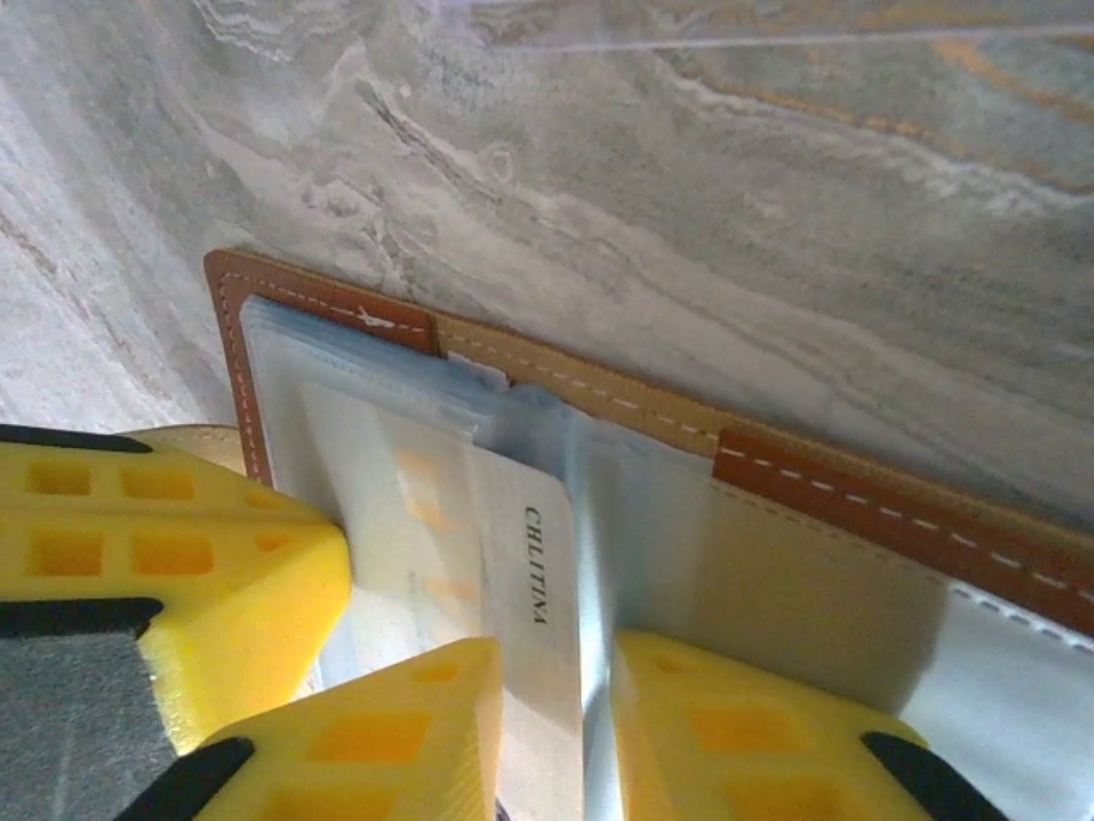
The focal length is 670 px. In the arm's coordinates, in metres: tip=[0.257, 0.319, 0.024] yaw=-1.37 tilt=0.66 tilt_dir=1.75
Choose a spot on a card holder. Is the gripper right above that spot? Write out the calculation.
Card holder: at (701, 560)
Going straight down, the gripper lands at: (556, 664)
Error right in the picture ≈ 0.018 m
Error up in the picture ≈ 0.023 m
Picture right, in the arm's axes = (cos(yaw), sin(yaw)) = (cos(-1.37), sin(-1.37)) = (0.199, -0.980)
Picture up, in the arm's axes = (-sin(yaw), cos(yaw)) = (0.980, 0.199)
Move = error right × picture right + error up × picture up = 0.018 × (0.199, -0.980) + 0.023 × (0.980, 0.199) = (0.026, -0.013) m
Goal = tip + move = (0.257, 0.319) + (0.026, -0.013) = (0.283, 0.306) m
Distance to move = √(0.026² + (-0.013)²) = 0.029 m
Lined up (within 0.02 m)? 0.029 ≥ 0.02, so no
